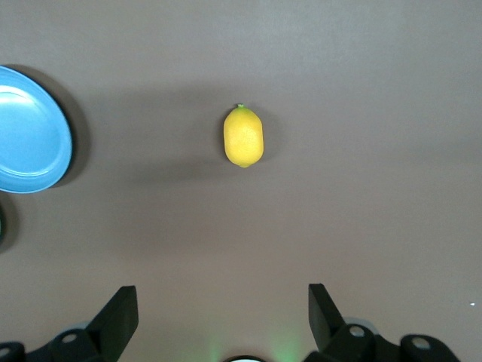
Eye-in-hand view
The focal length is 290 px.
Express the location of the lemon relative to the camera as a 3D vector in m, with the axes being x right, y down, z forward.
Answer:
(0.001, -0.075, 0.403)
